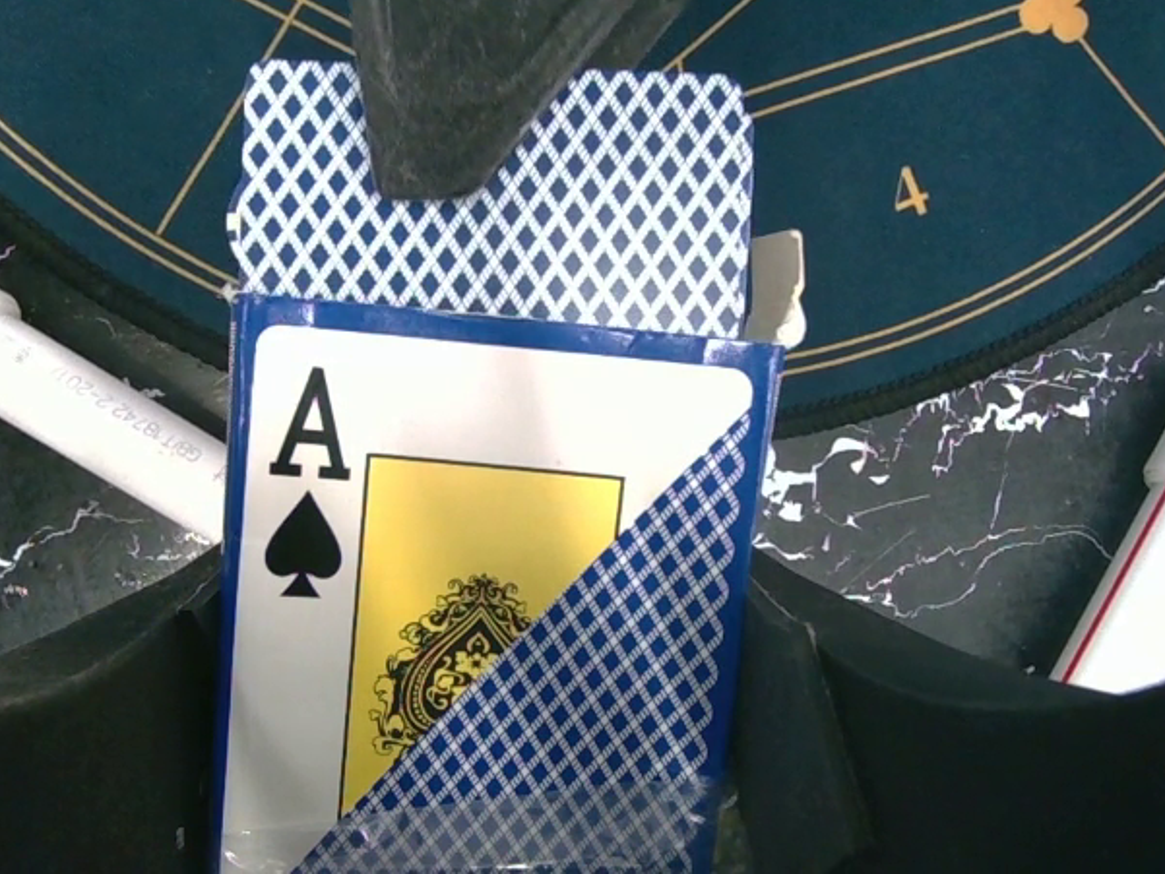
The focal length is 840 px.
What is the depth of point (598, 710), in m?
0.103
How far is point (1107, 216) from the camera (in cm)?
26.7
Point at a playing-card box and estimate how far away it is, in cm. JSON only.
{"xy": [489, 516], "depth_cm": 10.2}
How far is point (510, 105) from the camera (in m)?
0.094
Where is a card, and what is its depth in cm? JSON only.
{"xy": [454, 448], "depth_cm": 10.1}
